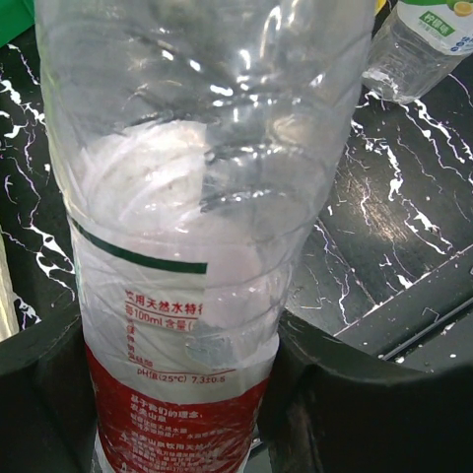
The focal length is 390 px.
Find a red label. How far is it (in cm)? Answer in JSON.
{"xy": [149, 436], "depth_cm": 8.6}
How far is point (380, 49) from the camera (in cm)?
30.7
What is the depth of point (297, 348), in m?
0.082
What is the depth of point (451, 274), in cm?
32.8
